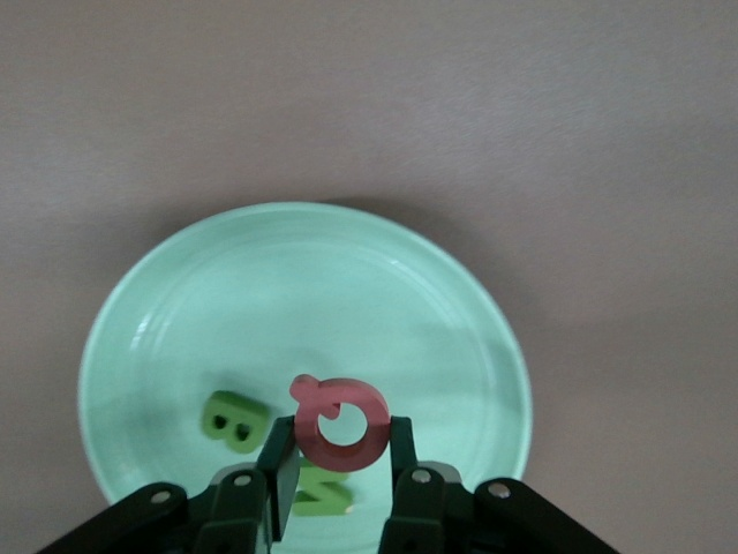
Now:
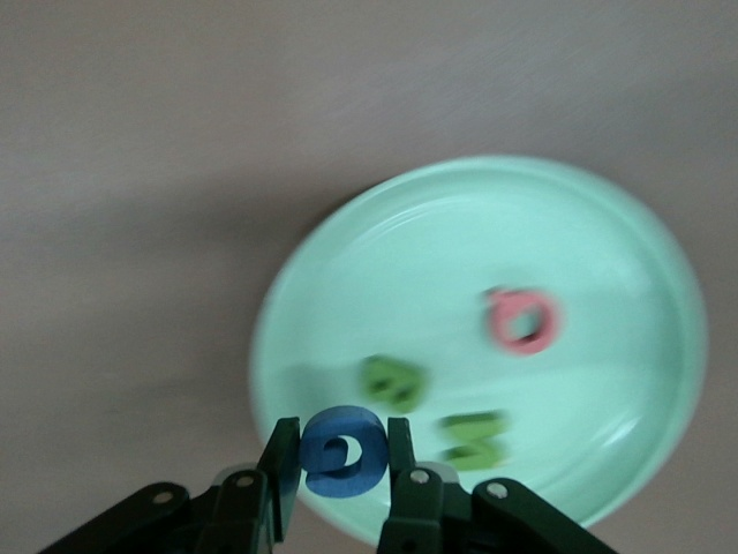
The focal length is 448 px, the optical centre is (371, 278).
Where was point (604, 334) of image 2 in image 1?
[454, 381]
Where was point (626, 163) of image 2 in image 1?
[473, 206]
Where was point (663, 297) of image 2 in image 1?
[500, 348]
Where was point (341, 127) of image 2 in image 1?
[181, 157]
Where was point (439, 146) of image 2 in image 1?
[280, 180]
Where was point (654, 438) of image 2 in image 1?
hidden
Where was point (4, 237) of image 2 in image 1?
out of view
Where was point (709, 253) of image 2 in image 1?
[563, 303]
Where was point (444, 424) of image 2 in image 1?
hidden
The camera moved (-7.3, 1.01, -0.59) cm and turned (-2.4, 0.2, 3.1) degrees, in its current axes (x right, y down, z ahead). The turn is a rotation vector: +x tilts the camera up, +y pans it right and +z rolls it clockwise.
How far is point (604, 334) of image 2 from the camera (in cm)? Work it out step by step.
Match in image 1: (454, 381)
Lens distortion: small
With the camera's turn undone = (454, 381) rotated by (2.4, -0.2, -3.1) degrees = (457, 357)
Shift in x = 457 - 604 = -147 px
Pixels from centre = 457 - 371 = 86 px
Depth = (focal length × move right - pixels from centre × move ahead) / shift = (448 × (-7.3) - 86 × (-0.59)) / (-147) = (-3270.4 - (-50.74)) / (-147) = -3219.66 / (-147) = 21.9 cm
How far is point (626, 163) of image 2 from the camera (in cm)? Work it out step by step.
Match in image 1: (473, 206)
Lens distortion: small
With the camera's turn undone = (473, 206) rotated by (2.4, -0.2, -3.1) degrees = (468, 181)
Shift in x = 468 - 626 = -158 px
Pixels from centre = 468 - 371 = 97 px
Depth = (focal length × move right - pixels from centre × move ahead) / shift = (448 × (-7.3) - 97 × (-0.59)) / (-158) = (-3270.4 - (-57.23)) / (-158) = -3213.17 / (-158) = 20.3 cm
